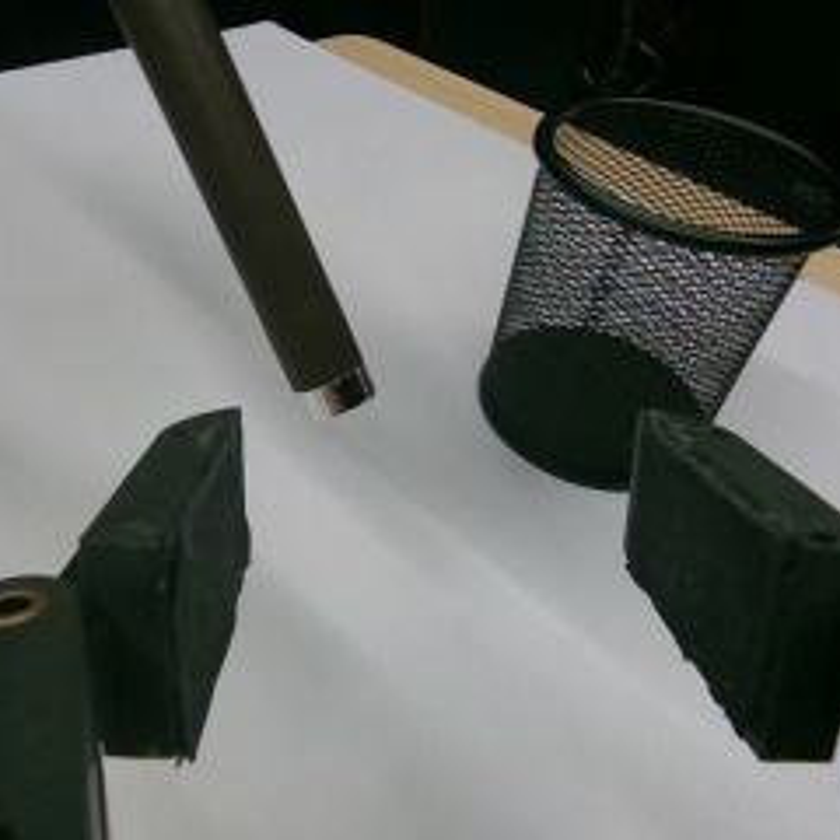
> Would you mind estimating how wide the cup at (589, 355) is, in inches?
3.0 in
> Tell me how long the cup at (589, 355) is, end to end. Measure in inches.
5.0 in
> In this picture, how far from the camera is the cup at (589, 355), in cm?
22.5 cm
